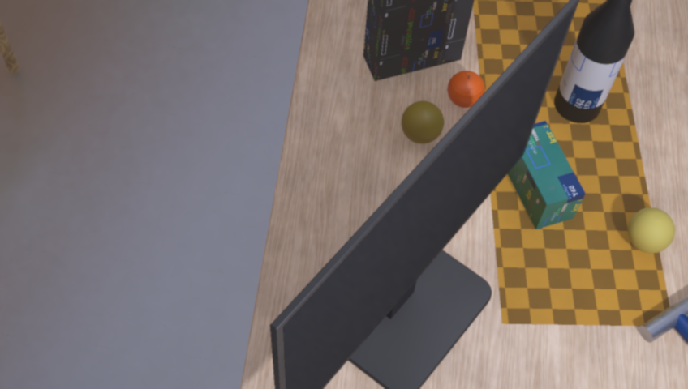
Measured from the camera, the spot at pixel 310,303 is 0.91 metres away.
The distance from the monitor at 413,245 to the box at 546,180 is 0.34 metres.
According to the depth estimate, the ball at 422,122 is 1.44 metres from the camera.
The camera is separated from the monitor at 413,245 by 1.13 metres.
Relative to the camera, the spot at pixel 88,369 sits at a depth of 2.03 metres.
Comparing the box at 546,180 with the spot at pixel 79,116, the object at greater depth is the spot at pixel 79,116.
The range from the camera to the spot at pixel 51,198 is 2.25 metres.
